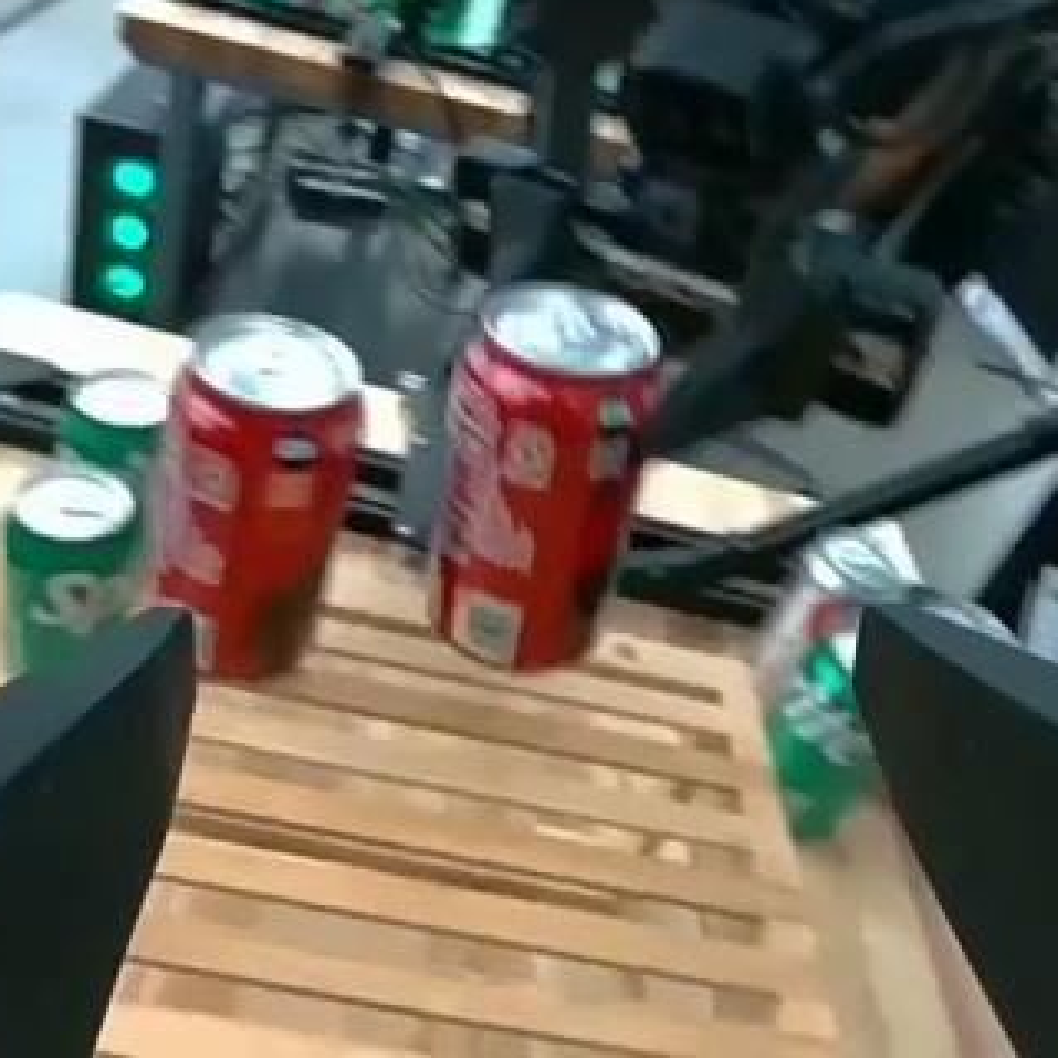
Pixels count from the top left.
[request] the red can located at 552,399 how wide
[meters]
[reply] 0.058 meters
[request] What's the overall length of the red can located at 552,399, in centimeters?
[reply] 12.6 centimeters
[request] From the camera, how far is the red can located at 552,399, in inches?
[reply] 12.4 inches
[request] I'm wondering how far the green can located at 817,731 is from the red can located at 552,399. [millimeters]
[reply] 344 millimeters
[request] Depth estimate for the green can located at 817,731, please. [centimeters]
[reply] 57.0 centimeters
